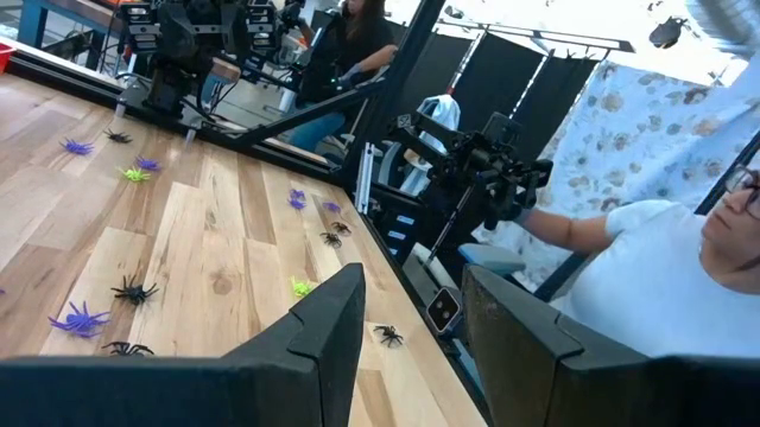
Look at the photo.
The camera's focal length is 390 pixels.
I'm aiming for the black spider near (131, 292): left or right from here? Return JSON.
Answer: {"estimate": "left"}
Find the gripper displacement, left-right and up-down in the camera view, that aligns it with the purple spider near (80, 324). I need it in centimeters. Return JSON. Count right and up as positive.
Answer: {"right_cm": -22.4, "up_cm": -10.7}
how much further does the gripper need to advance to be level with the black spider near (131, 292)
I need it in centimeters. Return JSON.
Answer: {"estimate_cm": 17.6}
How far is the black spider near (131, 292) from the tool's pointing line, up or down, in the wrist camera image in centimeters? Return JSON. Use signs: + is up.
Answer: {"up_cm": -11.0}
